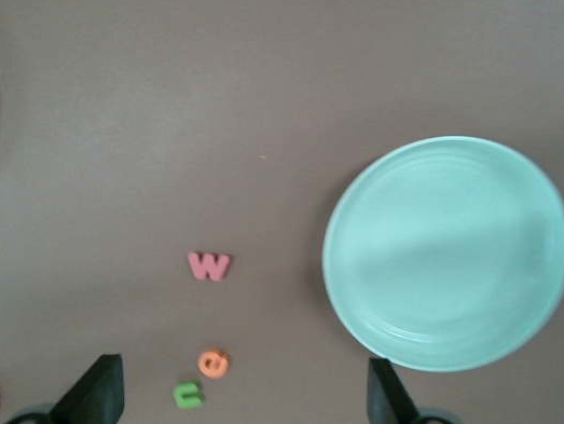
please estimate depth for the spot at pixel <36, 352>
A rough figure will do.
Roughly 40 centimeters
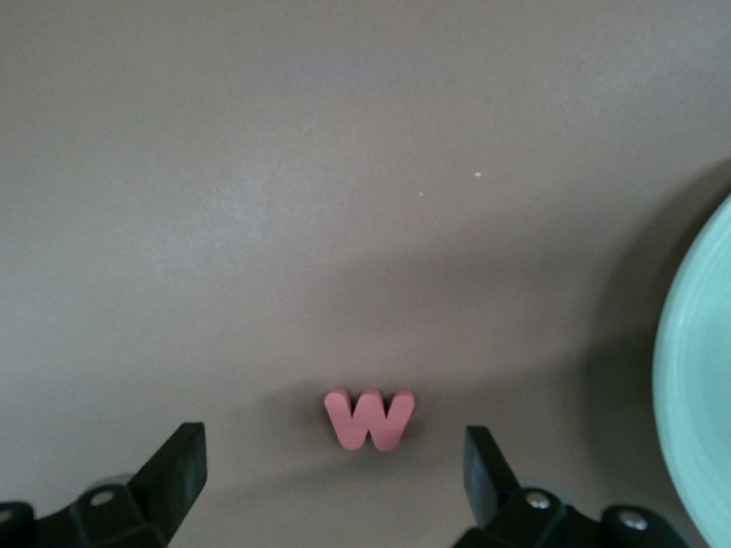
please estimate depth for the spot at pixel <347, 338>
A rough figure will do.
Roughly 19 centimeters
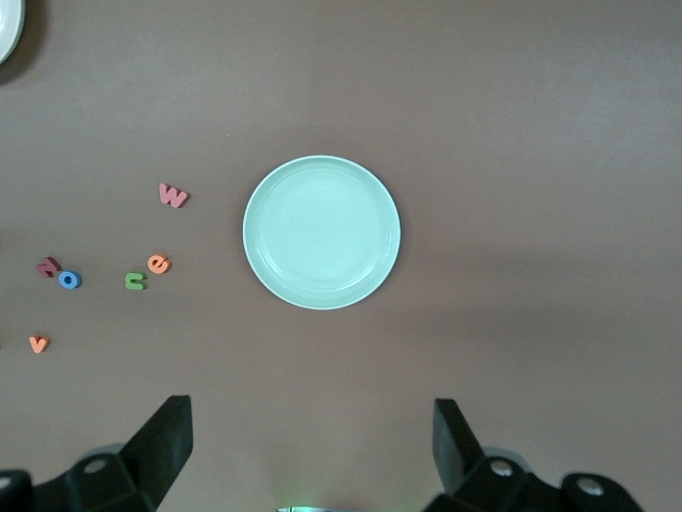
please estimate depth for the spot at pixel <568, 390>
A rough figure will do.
Roughly 60 centimeters
